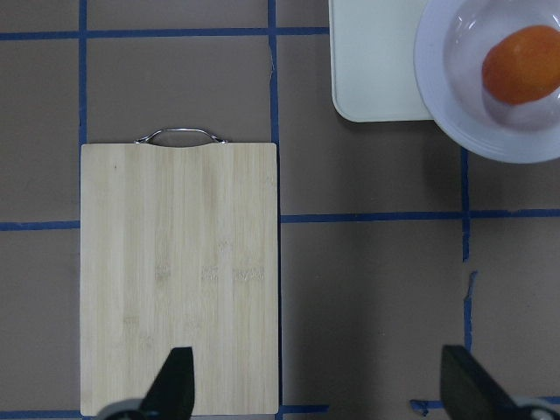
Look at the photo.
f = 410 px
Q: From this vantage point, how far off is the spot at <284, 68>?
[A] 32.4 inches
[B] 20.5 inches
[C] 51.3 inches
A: B
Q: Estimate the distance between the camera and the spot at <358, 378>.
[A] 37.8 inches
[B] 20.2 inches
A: B
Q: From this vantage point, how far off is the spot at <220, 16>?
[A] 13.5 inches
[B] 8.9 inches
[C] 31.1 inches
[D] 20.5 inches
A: D
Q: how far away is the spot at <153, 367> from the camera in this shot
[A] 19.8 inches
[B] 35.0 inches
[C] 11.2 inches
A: A
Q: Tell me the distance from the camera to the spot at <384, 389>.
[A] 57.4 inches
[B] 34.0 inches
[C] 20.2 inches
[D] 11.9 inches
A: C
